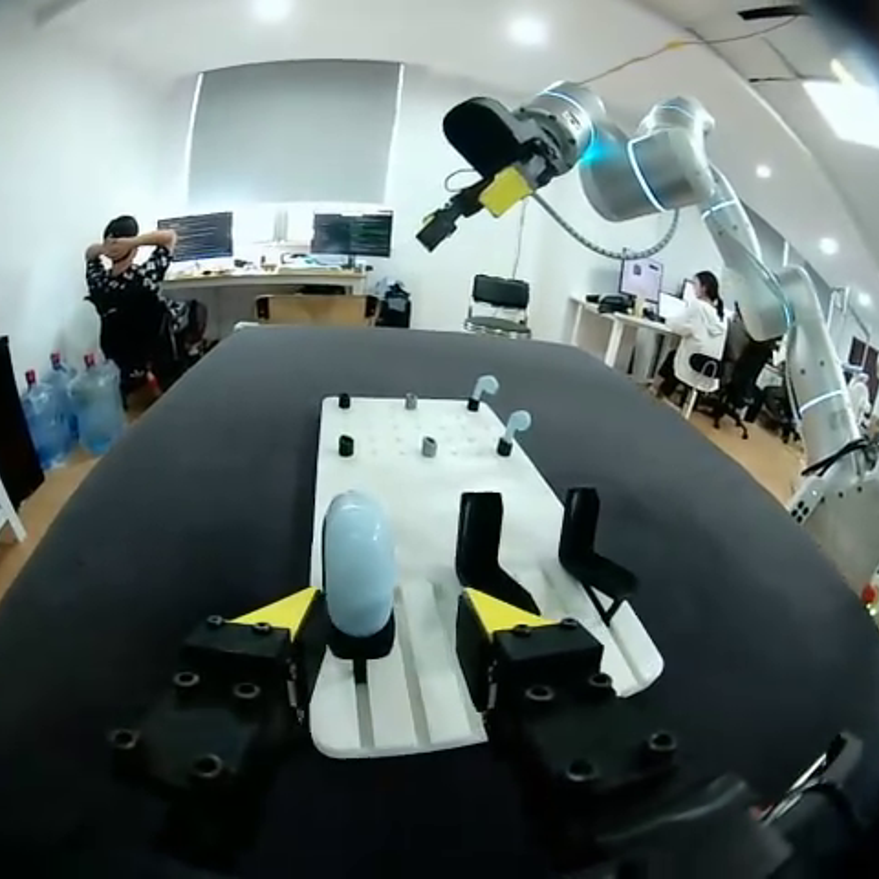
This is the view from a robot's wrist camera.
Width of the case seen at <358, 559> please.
Roughly 1.0 inches.
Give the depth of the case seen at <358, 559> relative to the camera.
Roughly 4.8 inches.
